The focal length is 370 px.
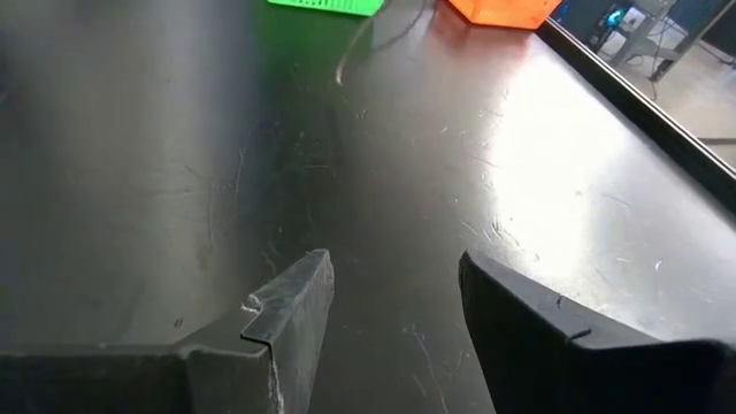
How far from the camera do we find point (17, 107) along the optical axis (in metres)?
0.226

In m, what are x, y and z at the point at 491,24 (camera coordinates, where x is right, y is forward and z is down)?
(0.177, 0.527, -0.259)

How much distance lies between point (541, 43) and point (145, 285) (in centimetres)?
57.8

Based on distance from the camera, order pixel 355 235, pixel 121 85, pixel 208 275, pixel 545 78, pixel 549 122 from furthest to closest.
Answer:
pixel 545 78
pixel 549 122
pixel 121 85
pixel 355 235
pixel 208 275

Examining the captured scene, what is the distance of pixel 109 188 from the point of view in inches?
8.11

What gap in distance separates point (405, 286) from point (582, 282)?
0.129m

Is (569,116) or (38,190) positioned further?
(569,116)

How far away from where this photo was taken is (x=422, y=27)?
46.7 cm

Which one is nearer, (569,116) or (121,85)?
(121,85)

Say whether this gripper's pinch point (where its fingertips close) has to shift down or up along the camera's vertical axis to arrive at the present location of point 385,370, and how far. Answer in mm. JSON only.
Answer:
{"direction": "down", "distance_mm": 60}

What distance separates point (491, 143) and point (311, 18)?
23.7 cm

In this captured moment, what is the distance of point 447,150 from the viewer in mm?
310

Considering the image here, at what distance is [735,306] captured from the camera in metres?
0.273

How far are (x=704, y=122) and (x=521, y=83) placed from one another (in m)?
3.561

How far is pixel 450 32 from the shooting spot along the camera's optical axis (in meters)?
0.478

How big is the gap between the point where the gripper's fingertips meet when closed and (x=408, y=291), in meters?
0.107

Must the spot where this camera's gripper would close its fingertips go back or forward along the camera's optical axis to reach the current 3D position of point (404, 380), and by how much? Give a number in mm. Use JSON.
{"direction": "forward", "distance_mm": 70}

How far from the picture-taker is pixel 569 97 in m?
0.440

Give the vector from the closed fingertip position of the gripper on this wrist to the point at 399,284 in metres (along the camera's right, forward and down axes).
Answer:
(0.008, 0.104, 0.025)

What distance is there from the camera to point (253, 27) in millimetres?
362

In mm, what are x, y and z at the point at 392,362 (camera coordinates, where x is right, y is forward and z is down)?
(13, 183, 76)

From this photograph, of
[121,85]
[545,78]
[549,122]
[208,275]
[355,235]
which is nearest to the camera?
[208,275]

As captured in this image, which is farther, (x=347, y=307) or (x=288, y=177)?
(x=288, y=177)

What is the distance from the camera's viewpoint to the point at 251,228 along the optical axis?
8.36 inches

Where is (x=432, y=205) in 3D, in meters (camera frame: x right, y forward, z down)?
(0.046, 0.262, -0.002)

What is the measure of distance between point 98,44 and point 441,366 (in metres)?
0.335

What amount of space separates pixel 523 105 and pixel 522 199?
0.154 meters
